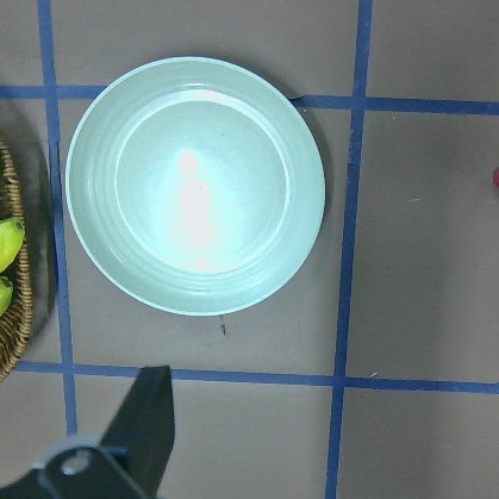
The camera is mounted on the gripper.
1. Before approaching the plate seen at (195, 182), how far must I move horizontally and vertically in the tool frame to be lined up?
Left: 9.9 cm / up: 2.6 cm.
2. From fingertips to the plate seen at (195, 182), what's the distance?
30.7 cm.
